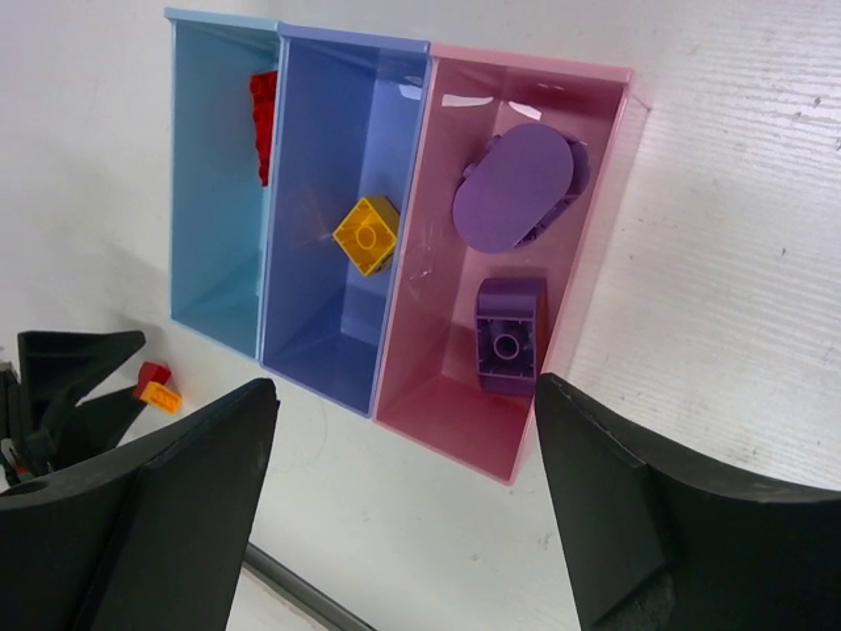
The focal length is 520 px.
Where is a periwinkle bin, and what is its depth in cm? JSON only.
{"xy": [355, 88], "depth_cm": 27.1}
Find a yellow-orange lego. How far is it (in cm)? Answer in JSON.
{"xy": [365, 235], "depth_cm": 28.4}
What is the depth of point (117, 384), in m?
0.492
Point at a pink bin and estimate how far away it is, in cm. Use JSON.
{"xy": [486, 92], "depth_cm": 23.6}
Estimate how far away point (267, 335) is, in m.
0.276
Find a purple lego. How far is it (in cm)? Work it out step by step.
Pixel: (509, 303)
Opposite edges: (511, 279), (511, 395)
Size in the image = 395 - 279 = 116 px
Actual size ≈ 5.9 cm
Depth = focal length × actual size / size in the image = 520 × 5.9 / 116 = 26.4 cm
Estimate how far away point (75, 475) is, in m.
0.081
